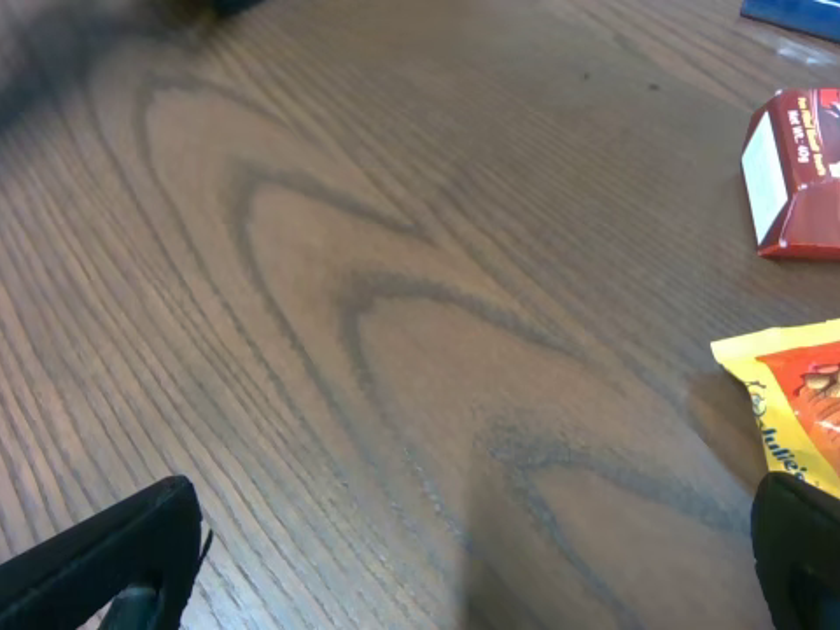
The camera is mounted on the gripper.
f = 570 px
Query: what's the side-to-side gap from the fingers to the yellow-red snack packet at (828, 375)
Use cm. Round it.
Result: 12 to the right
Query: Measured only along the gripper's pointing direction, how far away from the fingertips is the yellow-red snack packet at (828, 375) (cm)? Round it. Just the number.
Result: 9
